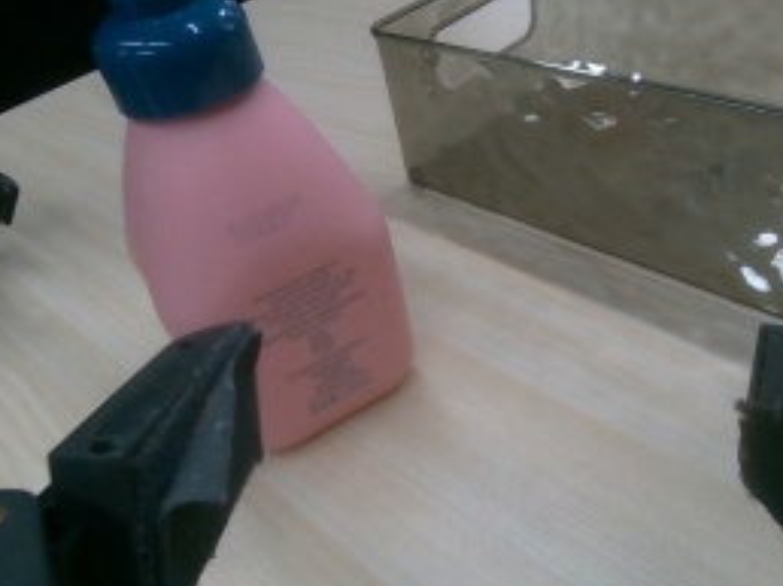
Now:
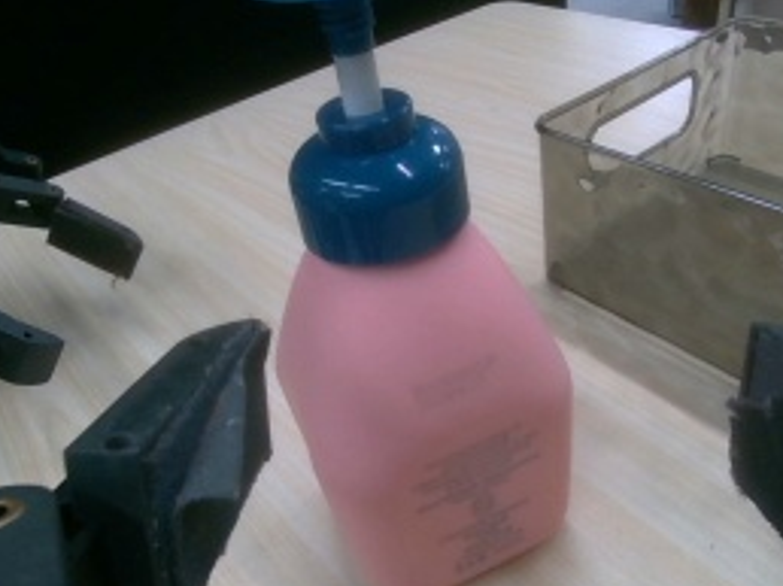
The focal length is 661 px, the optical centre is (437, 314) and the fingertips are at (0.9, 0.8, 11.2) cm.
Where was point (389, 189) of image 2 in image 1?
[178, 43]
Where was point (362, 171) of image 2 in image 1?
[153, 30]
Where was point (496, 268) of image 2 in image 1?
[294, 119]
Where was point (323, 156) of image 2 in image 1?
[117, 23]
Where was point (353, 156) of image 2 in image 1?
[143, 18]
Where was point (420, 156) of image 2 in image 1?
[205, 17]
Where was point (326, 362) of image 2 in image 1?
[152, 212]
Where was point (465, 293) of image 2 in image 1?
[265, 140]
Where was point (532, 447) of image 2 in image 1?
[355, 285]
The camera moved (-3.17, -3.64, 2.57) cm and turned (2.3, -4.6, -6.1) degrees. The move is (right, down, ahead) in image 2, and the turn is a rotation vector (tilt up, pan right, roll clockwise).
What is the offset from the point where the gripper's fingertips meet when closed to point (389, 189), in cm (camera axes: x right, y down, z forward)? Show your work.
In image 1: (178, 43)
Lens distortion: small
With the camera's turn undone = (178, 43) rotated by (-2.3, 4.6, 6.1) degrees = (268, 58)
Parallax in y = 58 - 189 = -131 px
Pixels from centre = 58 - 314 = -256 px
Depth = (focal length · move down - pixels from centre · move ahead) / parallax = (661 · (-3.64) - (-256) · 2.57) / (-131) = (-2406.04 - (-657.92)) / (-131) = -1748.12 / (-131) = 13.3 cm
Right of the camera = (x - centre x) · depth / focal length = (389 - 437) · 13.3 / 661 = -1.0 cm
Down from the camera = (y - centre y) · depth / focal length = (189 - 314) · 13.3 / 661 = -2.5 cm
Offset = (right, down, depth) - fingertips = (-1.0, -2.5, 13.3) - (0.9, 0.8, 11.2) = (-1.9, -3.3, 2.1) cm
Between the fingers? no
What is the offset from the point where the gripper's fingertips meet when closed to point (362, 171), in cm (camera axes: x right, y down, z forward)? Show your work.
In image 1: (153, 30)
Lens distortion: small
With the camera's turn undone = (153, 30) rotated by (-2.3, 4.6, 6.1) degrees = (246, 44)
Parallax in y = 44 - 171 = -127 px
Pixels from centre = 44 - 314 = -270 px
Depth = (focal length · move down - pixels from centre · move ahead) / parallax = (661 · (-3.64) - (-270) · 2.57) / (-127) = (-2406.04 - (-693.9)) / (-127) = -1712.14 / (-127) = 13.5 cm
Right of the camera = (x - centre x) · depth / focal length = (362 - 437) · 13.5 / 661 = -1.5 cm
Down from the camera = (y - centre y) · depth / focal length = (171 - 314) · 13.5 / 661 = -2.9 cm
Offset = (right, down, depth) - fingertips = (-1.5, -2.9, 13.5) - (0.9, 0.8, 11.2) = (-2.4, -3.7, 2.3) cm
Between the fingers? no
